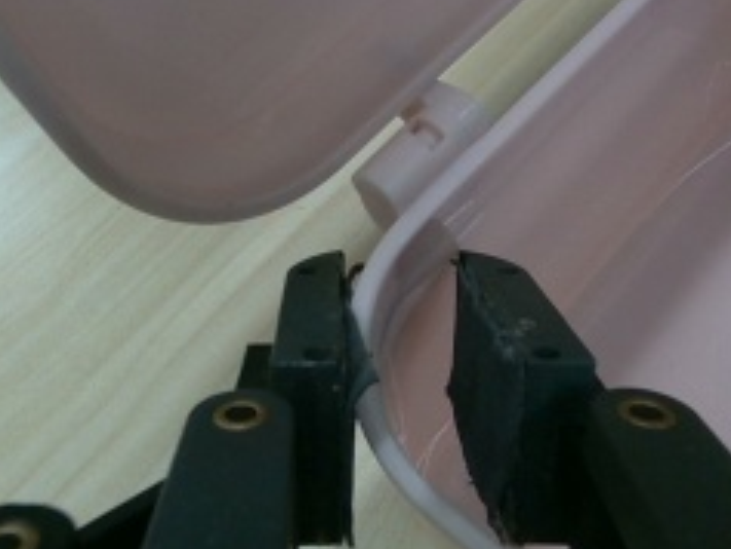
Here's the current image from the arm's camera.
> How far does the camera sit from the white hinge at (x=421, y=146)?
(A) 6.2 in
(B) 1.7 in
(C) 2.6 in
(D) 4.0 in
(D) 4.0 in
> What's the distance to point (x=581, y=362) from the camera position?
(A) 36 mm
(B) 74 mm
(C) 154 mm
(B) 74 mm
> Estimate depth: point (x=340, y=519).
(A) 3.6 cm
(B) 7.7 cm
(B) 7.7 cm
